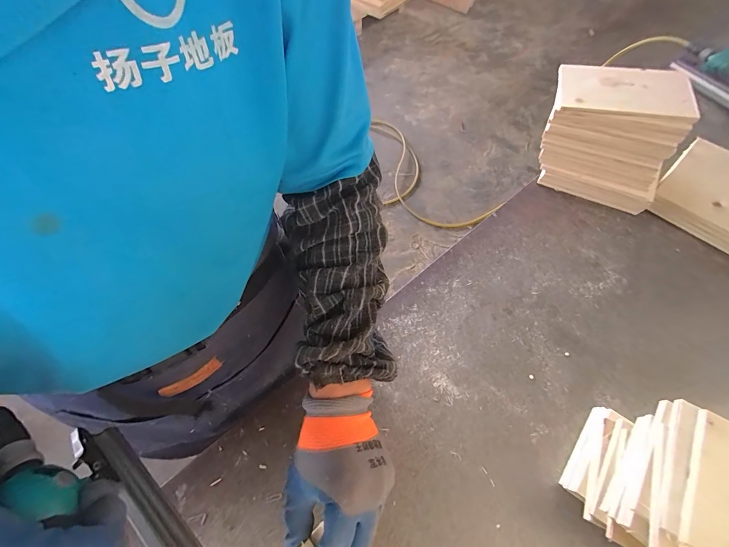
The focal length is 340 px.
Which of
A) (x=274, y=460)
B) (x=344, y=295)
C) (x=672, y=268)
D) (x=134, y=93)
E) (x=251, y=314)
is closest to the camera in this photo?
(x=134, y=93)

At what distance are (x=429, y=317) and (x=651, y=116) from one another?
0.438 m

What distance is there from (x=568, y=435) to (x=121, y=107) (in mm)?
577

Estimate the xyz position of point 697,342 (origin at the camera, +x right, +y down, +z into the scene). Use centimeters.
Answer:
(52.1, 10.9, 52.5)

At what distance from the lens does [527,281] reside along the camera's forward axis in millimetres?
563

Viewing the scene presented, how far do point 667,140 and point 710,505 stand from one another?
479 mm

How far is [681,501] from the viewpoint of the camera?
283 mm

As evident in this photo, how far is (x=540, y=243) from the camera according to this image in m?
0.600

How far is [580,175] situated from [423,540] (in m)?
0.630

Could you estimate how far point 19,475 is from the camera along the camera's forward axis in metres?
0.231

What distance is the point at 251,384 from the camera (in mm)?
463

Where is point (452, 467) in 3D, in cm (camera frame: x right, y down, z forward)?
(11.6, 25.4, 43.8)

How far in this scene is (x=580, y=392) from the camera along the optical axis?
47.7cm

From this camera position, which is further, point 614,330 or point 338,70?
point 614,330

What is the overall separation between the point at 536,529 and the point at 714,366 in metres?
0.374

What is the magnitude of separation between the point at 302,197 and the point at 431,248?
123.7 centimetres

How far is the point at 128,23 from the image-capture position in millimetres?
156

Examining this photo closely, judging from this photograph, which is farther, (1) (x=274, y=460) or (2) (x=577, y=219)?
(2) (x=577, y=219)

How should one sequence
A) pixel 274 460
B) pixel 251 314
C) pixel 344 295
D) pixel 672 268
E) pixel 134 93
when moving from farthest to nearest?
1. pixel 672 268
2. pixel 274 460
3. pixel 251 314
4. pixel 344 295
5. pixel 134 93

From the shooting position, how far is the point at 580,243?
0.591m

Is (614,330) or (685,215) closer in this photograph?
(614,330)

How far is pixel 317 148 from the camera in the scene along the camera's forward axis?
11.34 inches

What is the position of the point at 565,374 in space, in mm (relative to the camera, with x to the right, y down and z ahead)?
(295, 148, 490)
